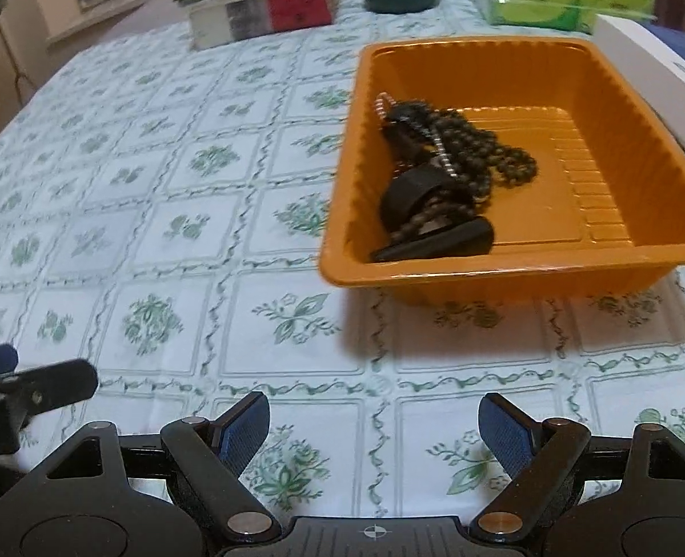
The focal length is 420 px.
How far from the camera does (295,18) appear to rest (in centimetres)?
54.6

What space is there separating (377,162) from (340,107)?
150mm

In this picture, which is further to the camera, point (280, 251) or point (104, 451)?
point (280, 251)

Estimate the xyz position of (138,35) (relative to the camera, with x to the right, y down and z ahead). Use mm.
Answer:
(-437, -514, 722)

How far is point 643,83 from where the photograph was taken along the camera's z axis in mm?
323

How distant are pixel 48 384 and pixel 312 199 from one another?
213 mm

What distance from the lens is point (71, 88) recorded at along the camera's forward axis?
1.974ft

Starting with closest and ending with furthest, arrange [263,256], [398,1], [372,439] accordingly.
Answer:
[372,439] < [263,256] < [398,1]

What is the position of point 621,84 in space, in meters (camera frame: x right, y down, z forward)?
(0.196, -0.142, 0.235)

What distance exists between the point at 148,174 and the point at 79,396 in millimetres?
267

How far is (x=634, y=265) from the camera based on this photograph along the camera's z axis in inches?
6.09

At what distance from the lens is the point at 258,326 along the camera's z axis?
0.24 meters

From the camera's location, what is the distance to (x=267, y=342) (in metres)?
0.23

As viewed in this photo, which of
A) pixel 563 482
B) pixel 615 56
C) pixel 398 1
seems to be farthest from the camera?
pixel 398 1

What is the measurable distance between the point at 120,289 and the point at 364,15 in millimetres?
513

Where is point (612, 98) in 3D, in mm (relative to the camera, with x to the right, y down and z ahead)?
(193, -135, 246)

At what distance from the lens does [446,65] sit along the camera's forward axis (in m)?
0.33

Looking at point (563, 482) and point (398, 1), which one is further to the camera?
point (398, 1)

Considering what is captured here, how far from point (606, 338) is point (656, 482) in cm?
16.9

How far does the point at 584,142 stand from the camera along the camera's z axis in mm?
293

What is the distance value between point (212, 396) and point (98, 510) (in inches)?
6.83

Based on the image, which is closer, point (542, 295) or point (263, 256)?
point (542, 295)

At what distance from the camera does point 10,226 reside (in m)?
0.36
